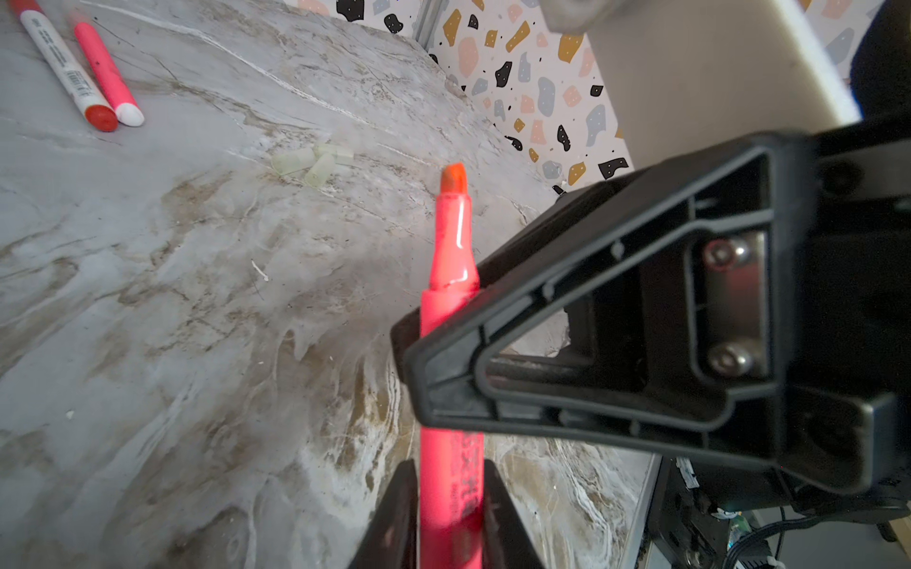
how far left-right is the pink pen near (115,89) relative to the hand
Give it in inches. Left 9.4 in.
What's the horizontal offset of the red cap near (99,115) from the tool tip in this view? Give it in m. Left 0.234 m.
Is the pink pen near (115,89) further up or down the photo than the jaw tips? Up.
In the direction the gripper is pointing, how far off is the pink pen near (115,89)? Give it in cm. About 21.2 cm.
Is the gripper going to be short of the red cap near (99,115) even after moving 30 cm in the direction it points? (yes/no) No.
